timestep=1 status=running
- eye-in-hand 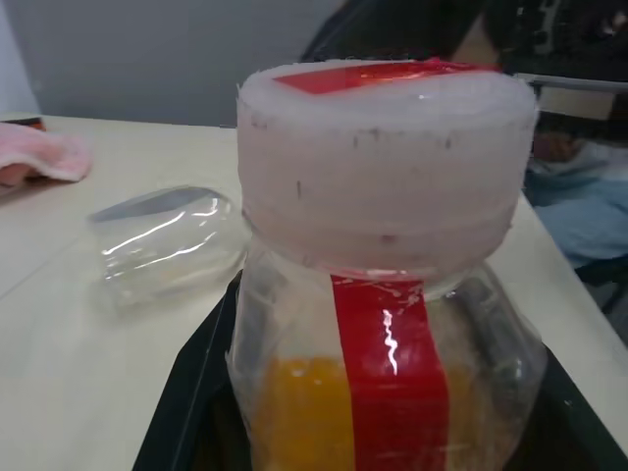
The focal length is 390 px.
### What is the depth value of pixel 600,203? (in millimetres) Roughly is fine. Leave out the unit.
929

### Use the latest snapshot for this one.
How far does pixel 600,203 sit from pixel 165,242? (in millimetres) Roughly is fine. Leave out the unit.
1047

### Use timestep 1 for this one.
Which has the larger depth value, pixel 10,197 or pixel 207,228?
pixel 10,197

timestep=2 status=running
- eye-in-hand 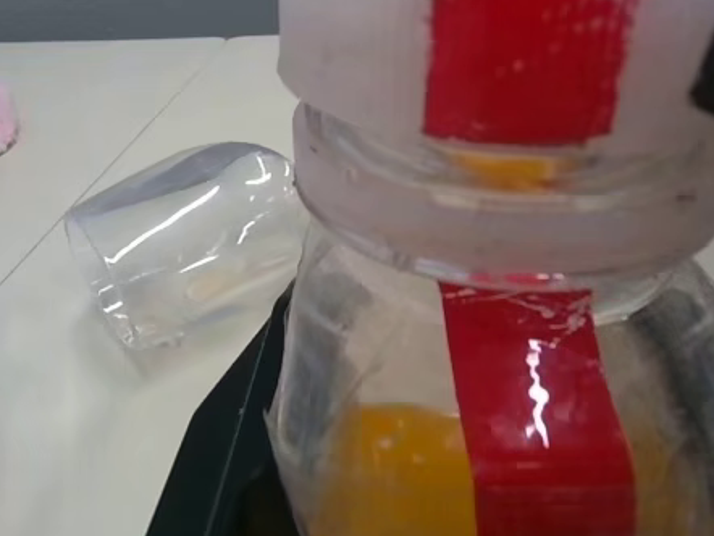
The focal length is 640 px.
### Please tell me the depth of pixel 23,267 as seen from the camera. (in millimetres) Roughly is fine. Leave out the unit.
324

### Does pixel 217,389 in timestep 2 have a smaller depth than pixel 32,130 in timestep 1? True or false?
true

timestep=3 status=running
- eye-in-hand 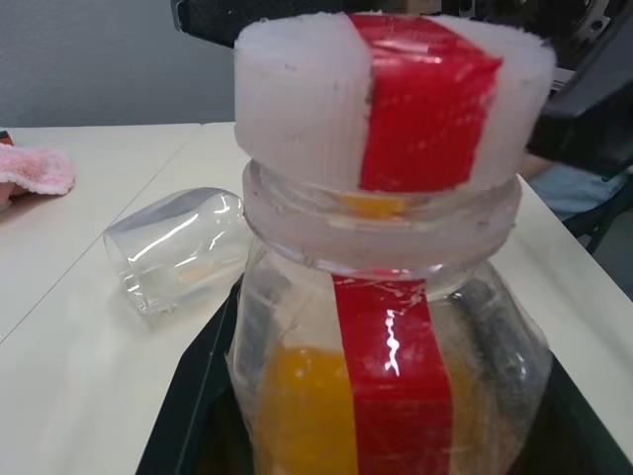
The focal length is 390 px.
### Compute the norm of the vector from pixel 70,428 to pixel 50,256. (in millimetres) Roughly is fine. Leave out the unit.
181

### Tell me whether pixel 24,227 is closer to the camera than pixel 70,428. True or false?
false

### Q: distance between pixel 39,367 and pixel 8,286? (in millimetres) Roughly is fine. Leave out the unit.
103

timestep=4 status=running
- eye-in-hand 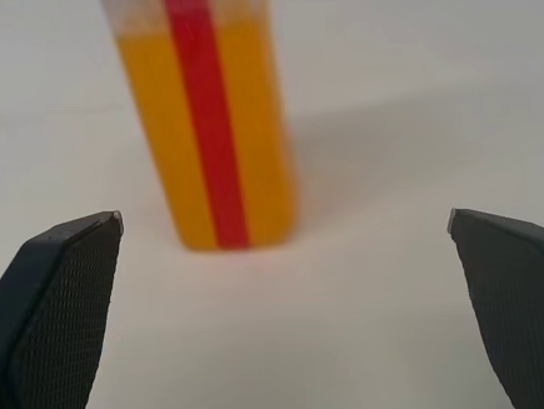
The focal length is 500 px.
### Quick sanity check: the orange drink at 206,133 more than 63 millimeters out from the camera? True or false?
true

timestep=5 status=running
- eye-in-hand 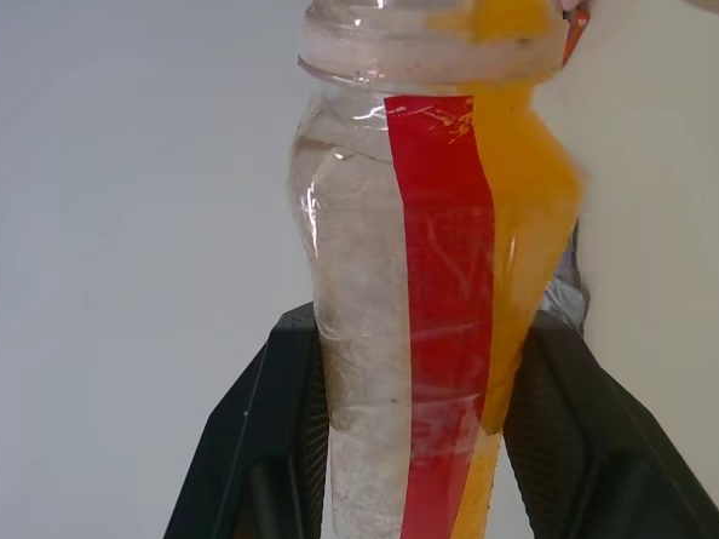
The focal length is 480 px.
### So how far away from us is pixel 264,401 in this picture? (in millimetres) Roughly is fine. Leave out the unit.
65

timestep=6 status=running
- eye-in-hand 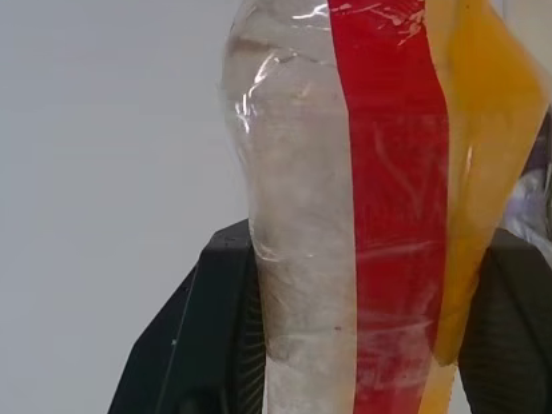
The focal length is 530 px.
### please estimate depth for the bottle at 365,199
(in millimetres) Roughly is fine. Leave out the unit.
68

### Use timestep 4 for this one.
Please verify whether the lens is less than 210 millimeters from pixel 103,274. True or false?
true

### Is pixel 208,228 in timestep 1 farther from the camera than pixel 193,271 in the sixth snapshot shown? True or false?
true

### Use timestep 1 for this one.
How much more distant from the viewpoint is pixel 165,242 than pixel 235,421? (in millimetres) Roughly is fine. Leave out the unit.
174

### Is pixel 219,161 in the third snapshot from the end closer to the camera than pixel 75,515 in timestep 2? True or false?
true

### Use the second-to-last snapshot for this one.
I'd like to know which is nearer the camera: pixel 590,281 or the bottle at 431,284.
bottle at 431,284

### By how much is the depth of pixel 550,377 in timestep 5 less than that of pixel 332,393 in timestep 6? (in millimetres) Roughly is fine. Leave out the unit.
22

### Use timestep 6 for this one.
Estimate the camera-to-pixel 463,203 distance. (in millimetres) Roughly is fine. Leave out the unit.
68

